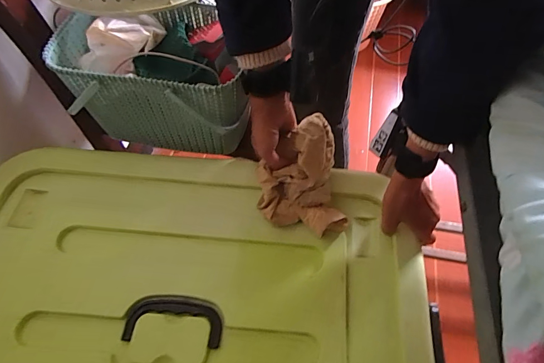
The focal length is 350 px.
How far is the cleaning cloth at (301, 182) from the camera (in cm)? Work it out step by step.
Edges: (318, 113), (319, 237)
Real span: about 17.9 cm
Span in the image = sqrt((319 - 318)^2 + (237 - 113)^2) = 124 px
Depth = focal length * real span / span in the image = 350 * 17.9 / 124 = 50.5 cm
